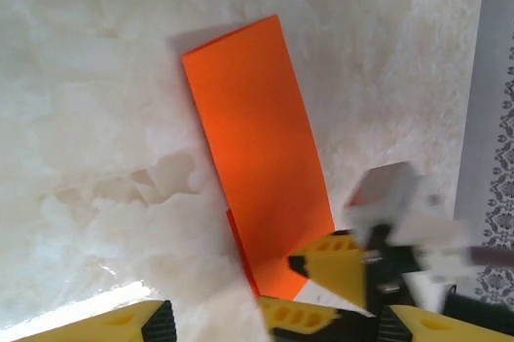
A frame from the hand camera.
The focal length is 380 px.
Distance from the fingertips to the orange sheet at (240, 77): 0.178 m.
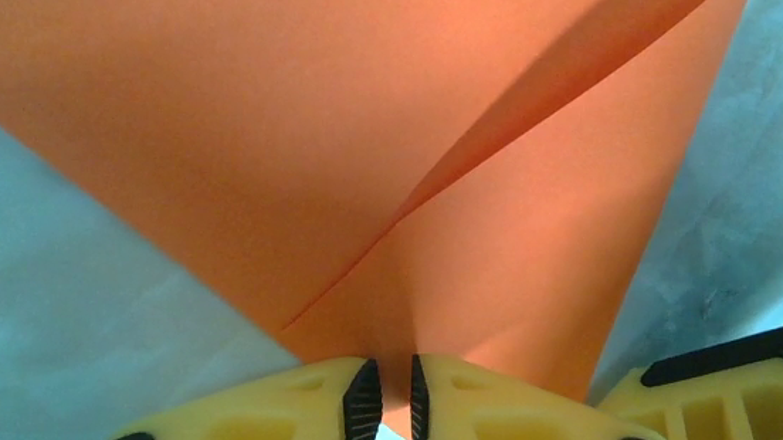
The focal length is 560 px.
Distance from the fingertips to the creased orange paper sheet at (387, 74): 0.051 m.
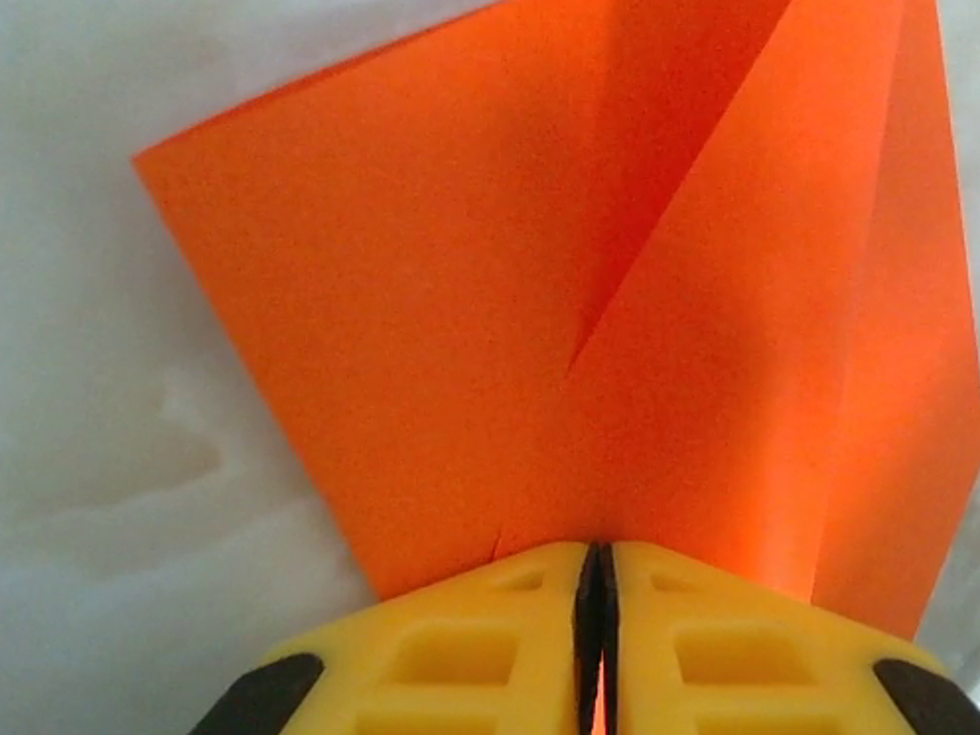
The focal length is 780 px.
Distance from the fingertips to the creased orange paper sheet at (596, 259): 0.040 m.
